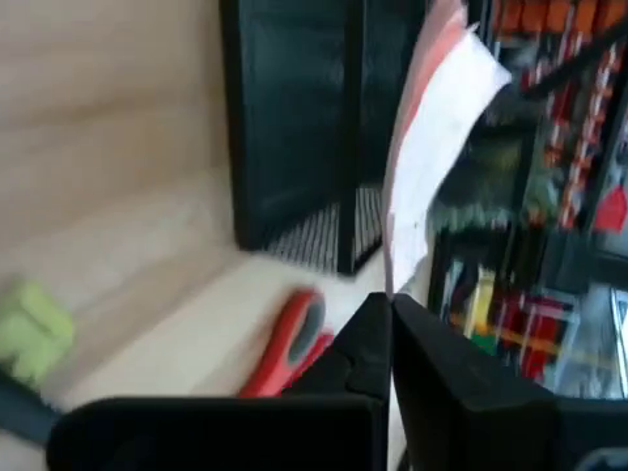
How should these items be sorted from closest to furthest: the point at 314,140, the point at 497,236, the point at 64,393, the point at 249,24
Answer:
the point at 64,393 < the point at 249,24 < the point at 314,140 < the point at 497,236

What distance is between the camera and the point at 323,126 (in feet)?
0.686

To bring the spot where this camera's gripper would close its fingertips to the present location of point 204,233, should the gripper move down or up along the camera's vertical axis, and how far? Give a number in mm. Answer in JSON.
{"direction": "up", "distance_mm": 20}

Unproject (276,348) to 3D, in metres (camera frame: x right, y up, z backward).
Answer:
(-0.018, -0.057, -0.215)

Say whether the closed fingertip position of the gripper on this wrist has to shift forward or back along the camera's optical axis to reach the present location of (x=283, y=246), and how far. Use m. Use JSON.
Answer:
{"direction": "forward", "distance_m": 0.080}

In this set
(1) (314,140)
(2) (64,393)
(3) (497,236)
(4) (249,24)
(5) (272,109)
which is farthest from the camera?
(3) (497,236)

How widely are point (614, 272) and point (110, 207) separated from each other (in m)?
0.536

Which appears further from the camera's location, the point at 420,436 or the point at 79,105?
the point at 79,105

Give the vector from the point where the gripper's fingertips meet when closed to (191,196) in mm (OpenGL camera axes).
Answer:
(-61, 33, -43)

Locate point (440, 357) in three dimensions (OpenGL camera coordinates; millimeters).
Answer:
(21, -20, -67)

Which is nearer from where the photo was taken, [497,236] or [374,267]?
[374,267]

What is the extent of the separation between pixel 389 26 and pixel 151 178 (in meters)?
0.188

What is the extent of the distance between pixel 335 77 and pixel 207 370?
150mm

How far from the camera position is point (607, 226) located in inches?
75.12

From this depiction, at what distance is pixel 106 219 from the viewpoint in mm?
123

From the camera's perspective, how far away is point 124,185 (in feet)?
0.414

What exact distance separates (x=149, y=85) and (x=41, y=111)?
0.032 metres

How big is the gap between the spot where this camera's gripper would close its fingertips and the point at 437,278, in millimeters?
485

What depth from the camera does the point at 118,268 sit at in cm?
13.0

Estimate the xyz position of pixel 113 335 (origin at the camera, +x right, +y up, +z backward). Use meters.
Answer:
(-0.061, -0.031, -0.134)

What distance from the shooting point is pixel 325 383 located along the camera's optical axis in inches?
2.39

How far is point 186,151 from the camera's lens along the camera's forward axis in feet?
0.471

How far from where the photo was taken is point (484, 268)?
53.1cm

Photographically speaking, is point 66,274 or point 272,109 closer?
point 66,274

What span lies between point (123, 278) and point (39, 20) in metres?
0.070

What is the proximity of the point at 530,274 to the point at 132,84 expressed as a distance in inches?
19.51

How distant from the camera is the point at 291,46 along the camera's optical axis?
17.6 centimetres
